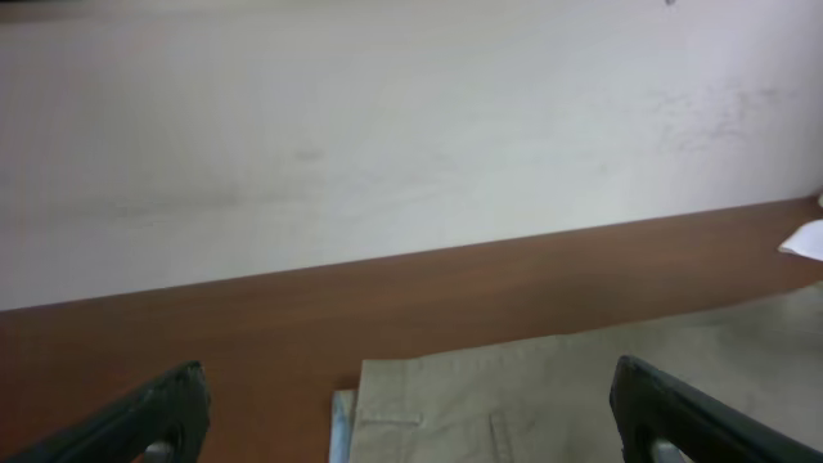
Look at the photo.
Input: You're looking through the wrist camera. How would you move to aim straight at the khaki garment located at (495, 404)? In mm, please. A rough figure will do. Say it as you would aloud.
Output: Seventy-one millimetres right and two hundred eighteen millimetres down.
